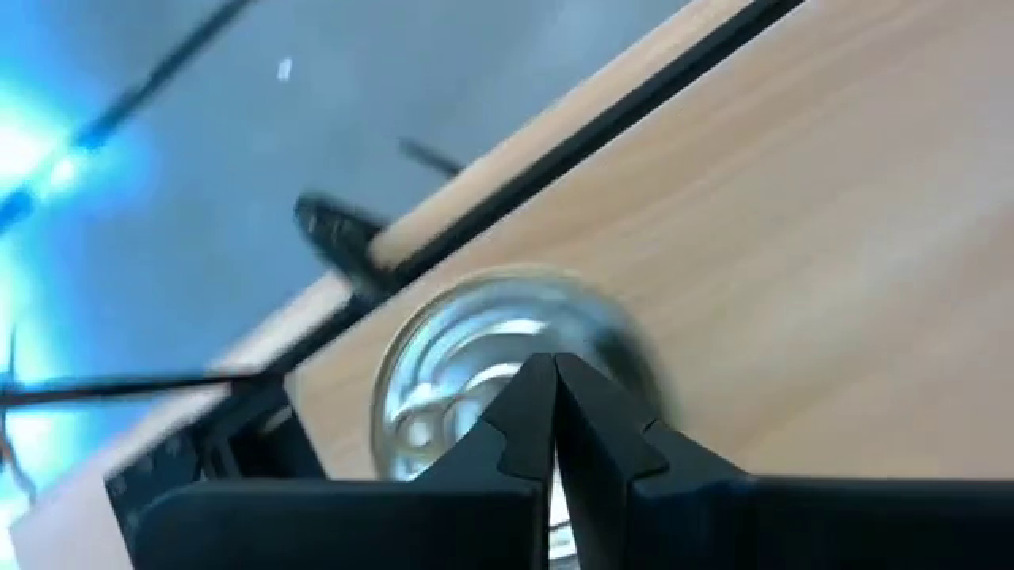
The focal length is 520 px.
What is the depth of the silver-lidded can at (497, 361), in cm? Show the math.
Actual span ≈ 9.6 cm
Endpoints: (375, 399), (631, 321)
Apparent span = sqrt((631 - 375)^2 + (399 - 321)^2) = 268 px
Depth = focal length * actual span / apparent span = 520 * 9.6 / 268 = 18.6 cm
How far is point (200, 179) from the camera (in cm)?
89.6
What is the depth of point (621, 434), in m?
0.069
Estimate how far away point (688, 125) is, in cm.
17.3
